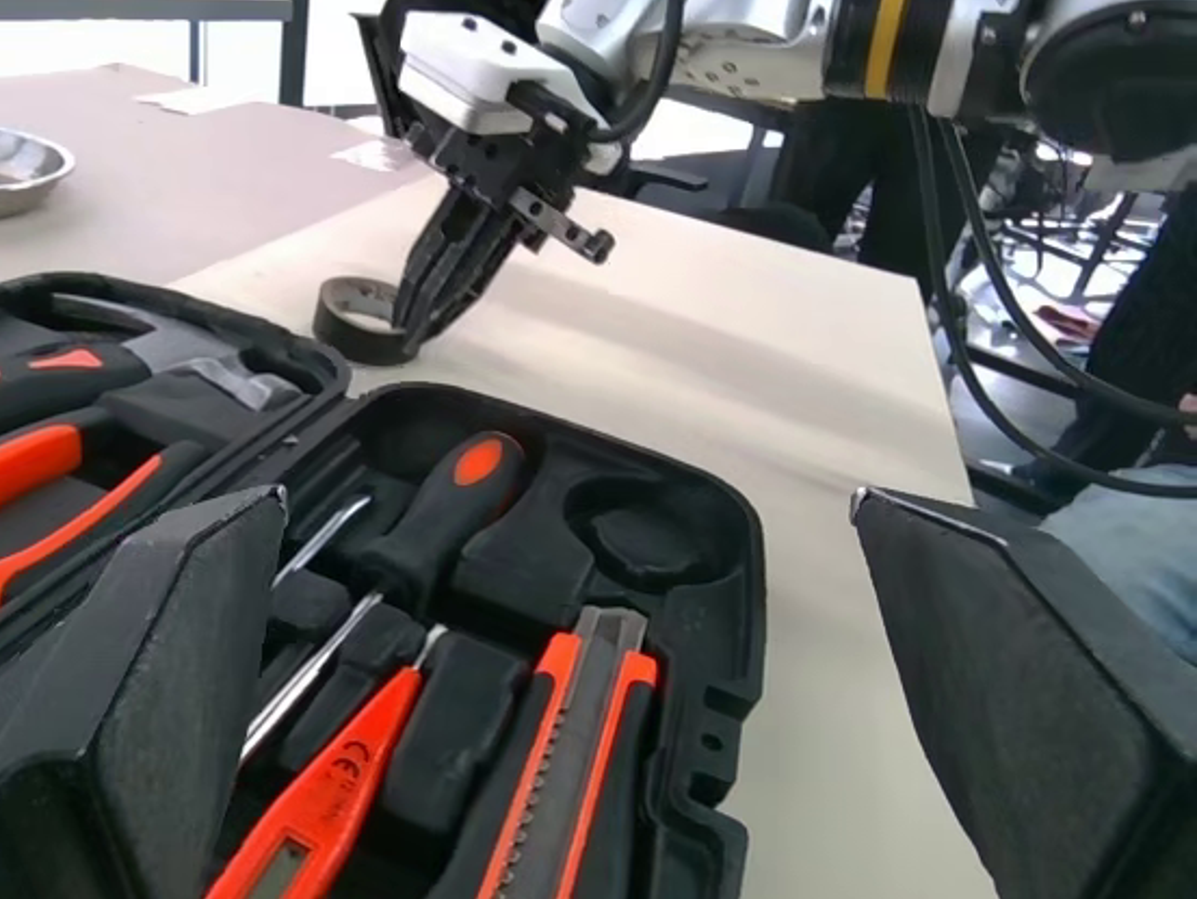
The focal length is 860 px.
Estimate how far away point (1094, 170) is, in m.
0.312
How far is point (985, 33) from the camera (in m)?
0.279
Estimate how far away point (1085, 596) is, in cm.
6.8
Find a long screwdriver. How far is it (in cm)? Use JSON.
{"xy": [271, 887], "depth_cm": 15.3}
